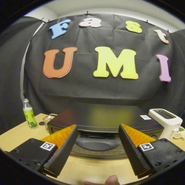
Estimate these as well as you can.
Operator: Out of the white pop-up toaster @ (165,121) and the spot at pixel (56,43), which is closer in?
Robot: the white pop-up toaster @ (165,121)
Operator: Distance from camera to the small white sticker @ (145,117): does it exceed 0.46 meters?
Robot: no
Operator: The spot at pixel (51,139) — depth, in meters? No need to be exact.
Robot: Approximately 0.08 meters.
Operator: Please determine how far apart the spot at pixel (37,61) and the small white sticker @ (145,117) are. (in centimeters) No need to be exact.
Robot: Straight line: 86 centimeters.
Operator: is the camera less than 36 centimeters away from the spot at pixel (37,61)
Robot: no
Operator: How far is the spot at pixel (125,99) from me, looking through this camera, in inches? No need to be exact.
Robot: I'd say 22 inches.
